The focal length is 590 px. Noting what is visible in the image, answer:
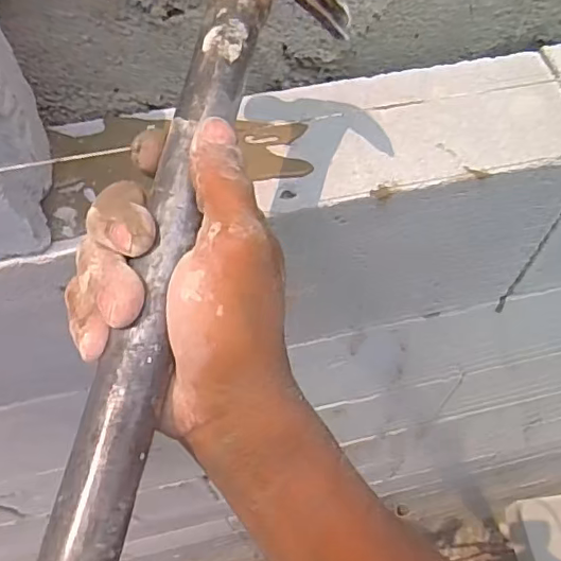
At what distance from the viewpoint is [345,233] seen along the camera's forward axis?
0.376 meters

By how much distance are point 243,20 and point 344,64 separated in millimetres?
186

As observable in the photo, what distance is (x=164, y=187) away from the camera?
0.224 meters

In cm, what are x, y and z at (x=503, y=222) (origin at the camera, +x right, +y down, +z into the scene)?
(15.5, -4.0, 41.0)

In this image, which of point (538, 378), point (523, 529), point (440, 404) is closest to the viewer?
point (440, 404)

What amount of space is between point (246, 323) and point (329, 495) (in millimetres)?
87

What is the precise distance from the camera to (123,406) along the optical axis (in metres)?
0.196

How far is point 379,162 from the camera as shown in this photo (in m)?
0.358

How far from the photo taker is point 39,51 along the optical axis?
1.220 ft

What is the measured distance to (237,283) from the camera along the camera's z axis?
195 mm

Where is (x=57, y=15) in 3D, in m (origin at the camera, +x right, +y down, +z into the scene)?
(-0.133, -0.159, 0.357)

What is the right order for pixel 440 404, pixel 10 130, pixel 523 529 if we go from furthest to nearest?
pixel 523 529, pixel 440 404, pixel 10 130

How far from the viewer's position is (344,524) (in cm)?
24.2

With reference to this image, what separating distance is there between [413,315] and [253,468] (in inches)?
12.72

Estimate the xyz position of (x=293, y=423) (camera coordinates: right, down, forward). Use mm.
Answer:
(5, 52, 216)

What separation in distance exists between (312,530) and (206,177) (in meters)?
0.146

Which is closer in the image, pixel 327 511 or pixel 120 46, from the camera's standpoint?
pixel 327 511

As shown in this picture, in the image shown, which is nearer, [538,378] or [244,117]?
[244,117]

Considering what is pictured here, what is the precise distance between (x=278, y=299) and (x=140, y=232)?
0.054 metres

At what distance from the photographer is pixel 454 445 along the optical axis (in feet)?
3.593

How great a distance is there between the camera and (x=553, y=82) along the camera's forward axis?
39.5 centimetres

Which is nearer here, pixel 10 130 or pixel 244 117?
pixel 10 130

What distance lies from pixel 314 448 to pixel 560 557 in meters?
1.149
